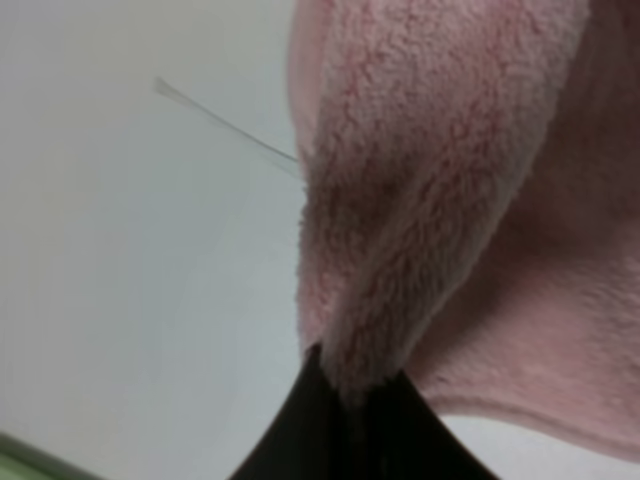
The surface at (132, 205) sits 0.252 m from the camera.
The surface at (246, 278) sits 0.234 m from the camera.
The surface at (270, 197) sits 0.218 m from the camera.
